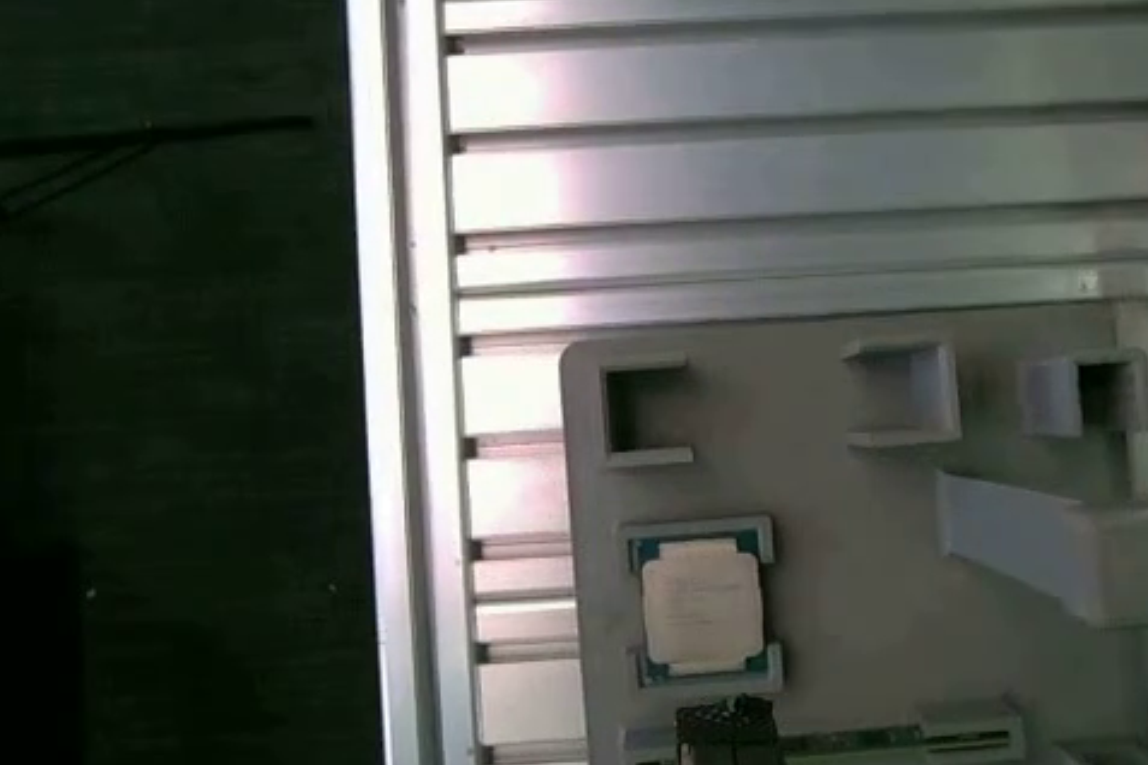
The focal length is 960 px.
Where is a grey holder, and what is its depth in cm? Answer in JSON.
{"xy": [1120, 568], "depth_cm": 22.9}
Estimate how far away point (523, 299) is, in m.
0.375
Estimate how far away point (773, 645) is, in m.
0.353
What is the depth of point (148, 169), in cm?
122.2
